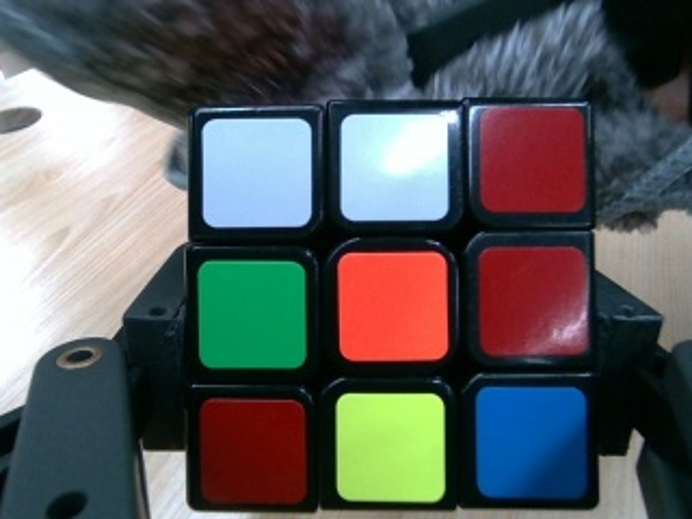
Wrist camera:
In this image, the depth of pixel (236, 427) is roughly 3 in.
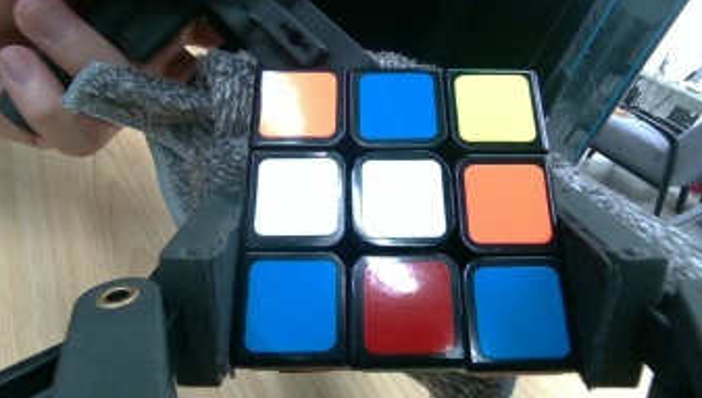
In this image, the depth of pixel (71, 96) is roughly 6 in.
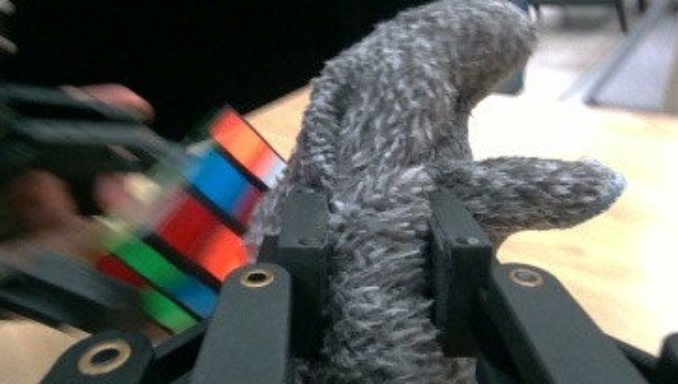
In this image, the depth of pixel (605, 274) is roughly 10 in.
